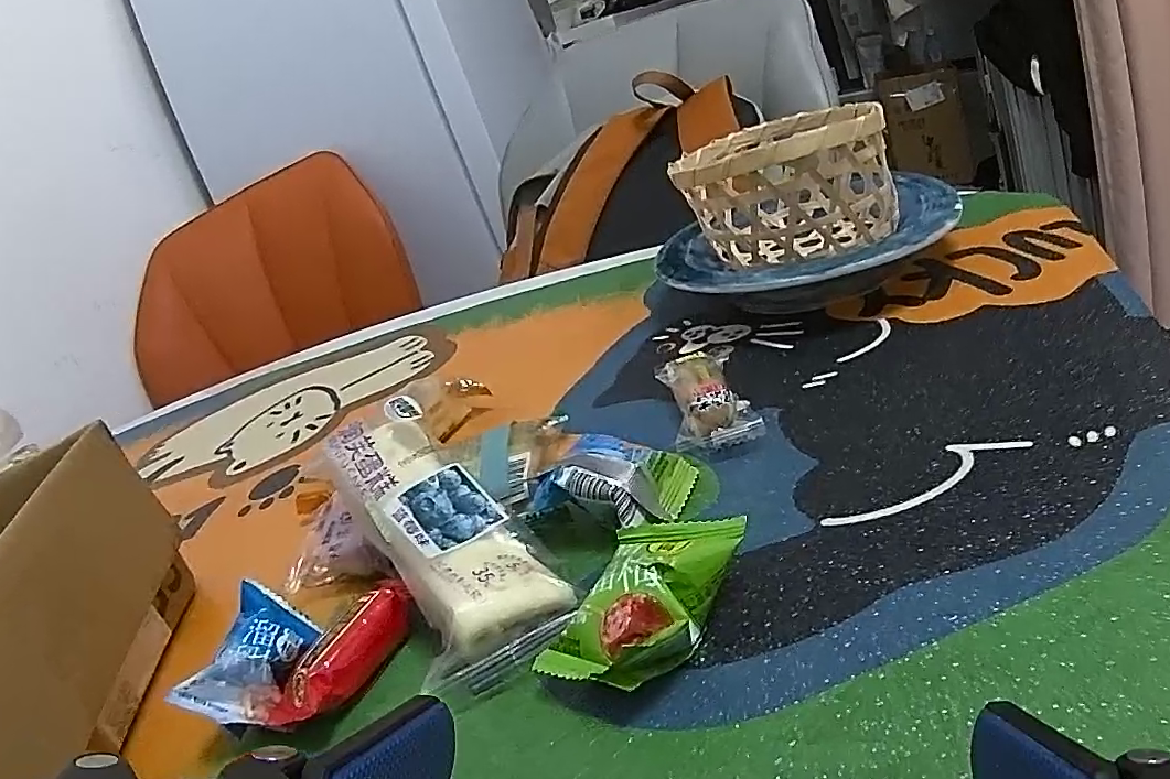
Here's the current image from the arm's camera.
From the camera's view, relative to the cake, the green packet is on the right.
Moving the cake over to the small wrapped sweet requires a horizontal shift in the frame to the right.
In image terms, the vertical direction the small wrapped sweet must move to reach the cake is down.
